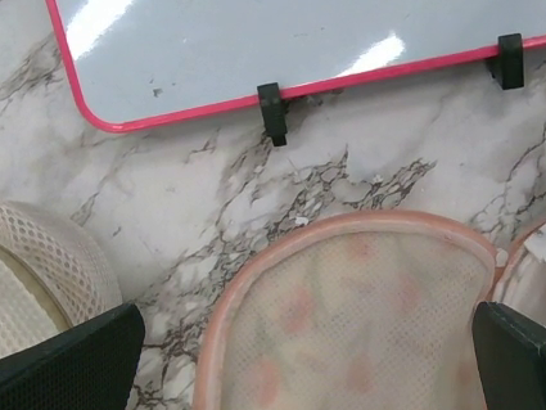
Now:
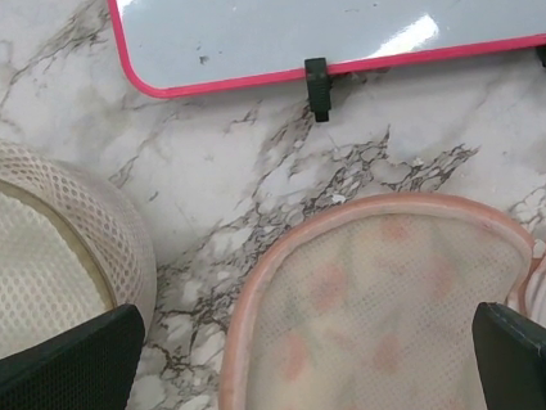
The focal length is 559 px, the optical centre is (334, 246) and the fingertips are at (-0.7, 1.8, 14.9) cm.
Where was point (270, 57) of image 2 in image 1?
[224, 85]
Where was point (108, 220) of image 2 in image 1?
[68, 258]
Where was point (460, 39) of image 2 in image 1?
[409, 56]
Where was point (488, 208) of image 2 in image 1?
[449, 221]
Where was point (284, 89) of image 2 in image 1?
[241, 116]
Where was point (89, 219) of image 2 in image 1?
[48, 258]
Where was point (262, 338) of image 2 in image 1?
[233, 366]
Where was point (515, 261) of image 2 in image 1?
[479, 271]
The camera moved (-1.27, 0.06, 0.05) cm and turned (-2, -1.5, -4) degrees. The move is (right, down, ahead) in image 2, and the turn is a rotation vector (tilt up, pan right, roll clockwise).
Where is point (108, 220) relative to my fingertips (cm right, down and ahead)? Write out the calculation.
Match in image 1: (68, 258)
Lens distortion: small
With the camera's turn undone = (68, 258) rotated by (2, 1.5, 4) degrees = (86, 221)
Disparity in x = 86 − 108 = -22 px
Pixels from centre = 86 − 334 = -248 px
Depth = (focal length × move right − pixels from centre × move ahead) ÷ disparity = (559 × (-1.27) − (-248) × 0.05) ÷ (-22) = (-709.93 − (-12.4)) ÷ (-22) = -697.53 ÷ (-22) = 31.7 cm
Right of the camera = (x − centre x) × depth ÷ focal length = (108 − 334) × 31.7 ÷ 559 = -12.8 cm
Down from the camera = (y − centre y) × depth ÷ focal length = (220 − 246) × 31.7 ÷ 559 = -1.5 cm
Offset = (right, down, depth) − fingertips = (-12.8, -1.5, 31.7) − (-0.7, 1.8, 14.9) = (-12.1, -3.3, 16.8) cm
Between the fingers? no
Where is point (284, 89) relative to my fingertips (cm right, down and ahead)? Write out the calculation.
Match in image 1: (241, 116)
Lens distortion: small
With the camera's turn undone = (241, 116) rotated by (2, 1.5, 4) degrees = (265, 90)
Disparity in x = 265 − 284 = -19 px
Pixels from centre = 265 − 334 = -69 px
Depth = (focal length × move right − pixels from centre × move ahead) ÷ disparity = (559 × (-1.27) − (-69) × 0.05) ÷ (-19) = (-709.93 − (-3.45)) ÷ (-19) = -706.48 ÷ (-19) = 37.2 cm
Right of the camera = (x − centre x) × depth ÷ focal length = (284 − 334) × 37.2 ÷ 559 = -3.3 cm
Down from the camera = (y − centre y) × depth ÷ focal length = (89 − 246) × 37.2 ÷ 559 = -10.4 cm
Offset = (right, down, depth) − fingertips = (-3.3, -10.4, 37.2) − (-0.7, 1.8, 14.9) = (-2.6, -12.2, 22.3) cm
Between the fingers? no
